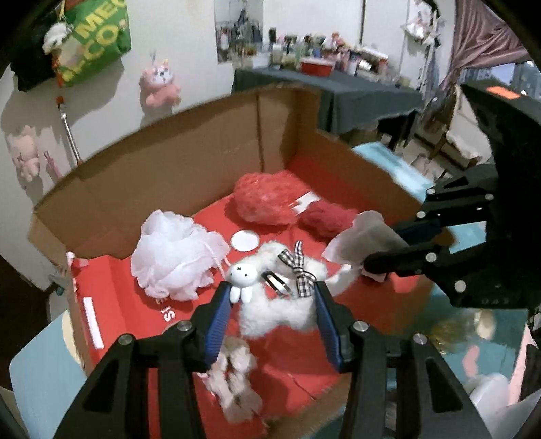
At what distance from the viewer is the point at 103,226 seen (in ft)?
0.59

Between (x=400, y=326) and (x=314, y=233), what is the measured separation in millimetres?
145

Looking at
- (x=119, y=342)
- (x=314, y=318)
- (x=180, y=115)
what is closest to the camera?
(x=119, y=342)

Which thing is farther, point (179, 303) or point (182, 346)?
point (179, 303)

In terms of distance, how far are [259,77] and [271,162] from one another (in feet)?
2.65

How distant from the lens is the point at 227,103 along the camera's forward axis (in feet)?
0.66

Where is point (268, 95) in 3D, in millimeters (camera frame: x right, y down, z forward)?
(-3, -151, 223)

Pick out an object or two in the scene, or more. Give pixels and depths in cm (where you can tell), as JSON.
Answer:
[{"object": "green printed bag", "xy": [98, 38]}, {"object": "dark-draped side table", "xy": [340, 90], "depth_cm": 63.2}]

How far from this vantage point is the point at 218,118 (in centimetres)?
20.6

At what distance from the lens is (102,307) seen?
0.493 feet

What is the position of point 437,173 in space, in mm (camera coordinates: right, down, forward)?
(1602, -479, 1507)

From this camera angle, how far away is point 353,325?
0.238ft

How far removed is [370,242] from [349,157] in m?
0.15

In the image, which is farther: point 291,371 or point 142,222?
point 142,222

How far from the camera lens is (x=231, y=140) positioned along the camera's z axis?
0.24m

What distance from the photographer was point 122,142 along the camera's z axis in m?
0.15

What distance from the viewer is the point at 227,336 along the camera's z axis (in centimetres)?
14.9

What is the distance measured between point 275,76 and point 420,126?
220.4 centimetres
